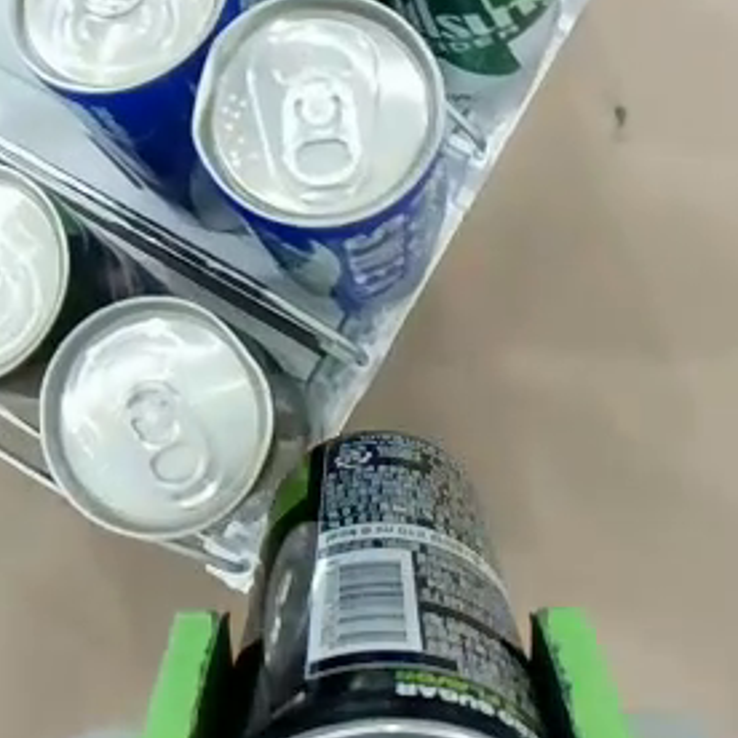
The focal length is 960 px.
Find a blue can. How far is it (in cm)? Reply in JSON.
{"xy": [319, 121], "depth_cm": 19.2}
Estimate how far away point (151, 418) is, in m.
0.20
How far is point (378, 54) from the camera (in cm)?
19.4
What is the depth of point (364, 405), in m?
0.33
